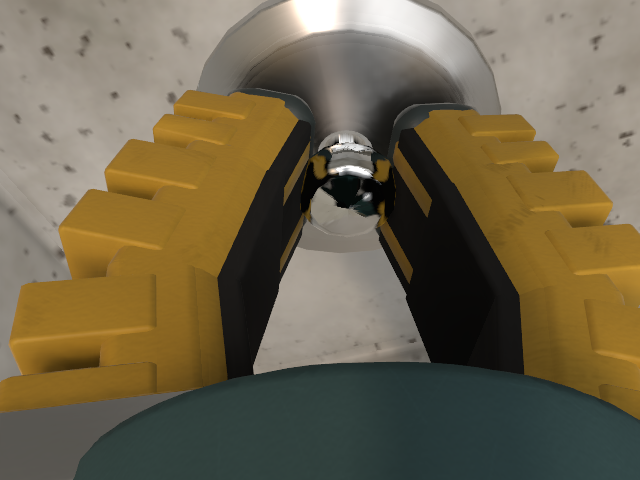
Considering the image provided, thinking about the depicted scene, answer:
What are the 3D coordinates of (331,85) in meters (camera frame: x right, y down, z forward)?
(0.002, -0.031, 0.119)

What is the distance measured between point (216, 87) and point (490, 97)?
56mm

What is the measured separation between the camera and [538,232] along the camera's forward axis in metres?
0.088

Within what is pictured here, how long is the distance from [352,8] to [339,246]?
0.060 meters

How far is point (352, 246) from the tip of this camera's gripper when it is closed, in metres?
0.035

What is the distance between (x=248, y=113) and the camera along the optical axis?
0.105 m

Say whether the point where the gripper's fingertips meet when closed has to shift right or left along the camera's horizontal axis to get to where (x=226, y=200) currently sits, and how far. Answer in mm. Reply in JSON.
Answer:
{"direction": "left", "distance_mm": 19}

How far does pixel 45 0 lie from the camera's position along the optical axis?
0.722 ft

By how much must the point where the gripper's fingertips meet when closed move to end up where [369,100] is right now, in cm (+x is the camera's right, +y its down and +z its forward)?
(0.4, -1.9, 0.3)

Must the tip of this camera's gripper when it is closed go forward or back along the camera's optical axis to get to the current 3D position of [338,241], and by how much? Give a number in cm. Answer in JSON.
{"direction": "forward", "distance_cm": 3.1}

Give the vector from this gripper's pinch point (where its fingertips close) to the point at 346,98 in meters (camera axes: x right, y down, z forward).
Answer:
(0.000, -0.020, 0.003)

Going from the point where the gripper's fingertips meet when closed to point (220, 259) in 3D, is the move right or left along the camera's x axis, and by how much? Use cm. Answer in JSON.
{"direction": "left", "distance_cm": 1.9}

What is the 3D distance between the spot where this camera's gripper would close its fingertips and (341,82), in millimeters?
22

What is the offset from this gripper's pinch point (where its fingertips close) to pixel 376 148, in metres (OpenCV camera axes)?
(0.007, -0.011, 0.010)

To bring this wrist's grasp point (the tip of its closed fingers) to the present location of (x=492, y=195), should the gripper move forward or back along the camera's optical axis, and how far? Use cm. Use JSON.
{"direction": "back", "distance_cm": 2.4}

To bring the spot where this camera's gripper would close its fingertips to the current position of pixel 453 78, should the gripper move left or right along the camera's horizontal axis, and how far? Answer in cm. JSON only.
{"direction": "right", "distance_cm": 2.1}

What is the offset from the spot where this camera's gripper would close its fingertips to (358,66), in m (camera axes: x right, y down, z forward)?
(0.002, -0.025, -0.001)

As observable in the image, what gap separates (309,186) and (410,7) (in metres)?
0.038

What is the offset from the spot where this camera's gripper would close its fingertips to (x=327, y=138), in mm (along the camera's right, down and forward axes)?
(-2, -36, 143)

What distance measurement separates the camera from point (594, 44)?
23.2cm
